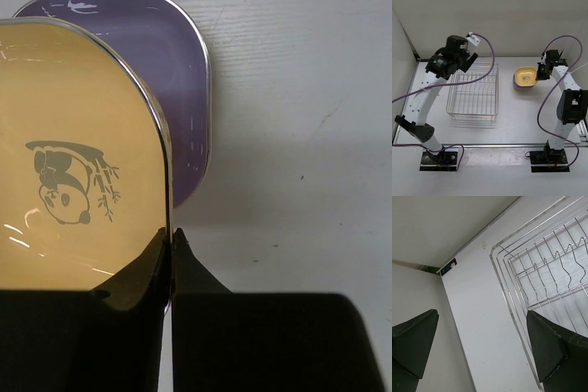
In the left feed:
**How far away from the viewer does the panda drawing at [37, 155] sit? Measure in inches. Just the number.**
6.7

**i need the depth for the purple plate at [181, 90]
Measure in inches. Just the number.**
9.1

**Which is further off, the spot at pixel [75, 216] or the spot at pixel [150, 278]?**
spot at pixel [75, 216]

**What distance is the spot at pixel [212, 89] from the camera at? Measure in inches. Just the number.**
9.4

**Tell me how far into the scene the spot at pixel [124, 24] sits, measured from the camera. Measure in inches. Just the number.**
8.7

**What's the depth to the spot at pixel [79, 237]? Measure in inches. Just the number.**
7.2

**In this image, is the spot at pixel [75, 94] over 3 inches away from the camera? (Y/N)**
Y.

**Distance of the spot at pixel [80, 23] from the lens? Measure in inches. Just the number.**
8.7

